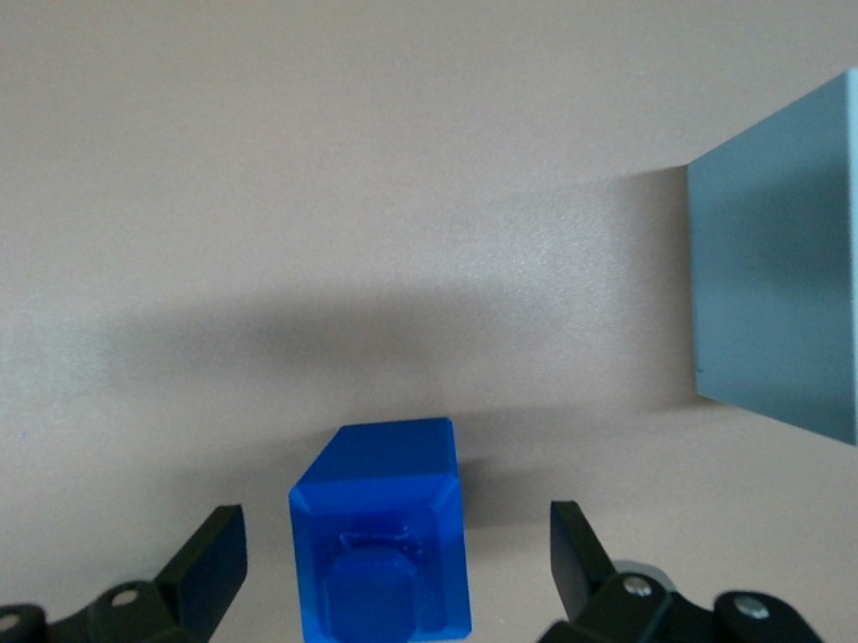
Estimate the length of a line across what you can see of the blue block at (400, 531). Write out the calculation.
Physical size: about 4.5 cm
Opposite edges: (294, 540), (462, 527)
Size in the image = sqrt((462 - 294)^2 + (540 - 527)^2) = 169 px
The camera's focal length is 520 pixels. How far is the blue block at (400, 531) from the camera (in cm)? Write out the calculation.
Depth = focal length * physical size / size in the image = 520 * 4.5 / 169 = 13.8 cm
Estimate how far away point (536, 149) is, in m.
0.200
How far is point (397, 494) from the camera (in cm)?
13.7
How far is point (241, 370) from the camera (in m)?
0.202
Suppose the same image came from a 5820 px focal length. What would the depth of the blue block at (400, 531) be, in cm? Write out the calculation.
Depth = focal length * physical size / size in the image = 5820 * 4.5 / 169 = 155.0 cm
